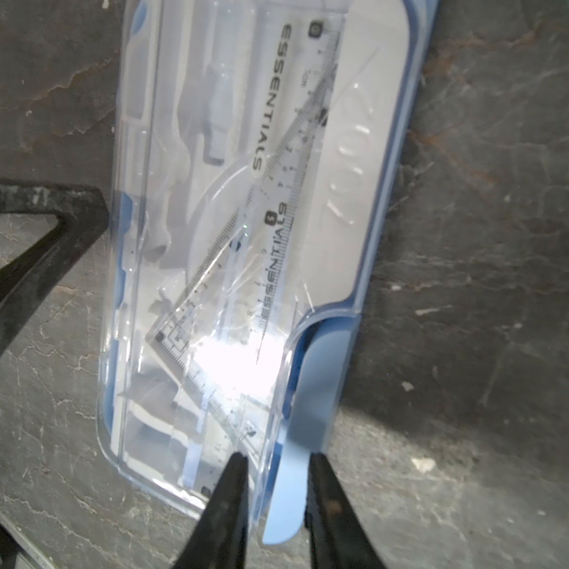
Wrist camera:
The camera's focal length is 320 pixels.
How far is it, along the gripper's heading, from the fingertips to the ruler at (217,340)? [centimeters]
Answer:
3.3cm.
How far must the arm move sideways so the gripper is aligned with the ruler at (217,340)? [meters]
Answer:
0.024m left.
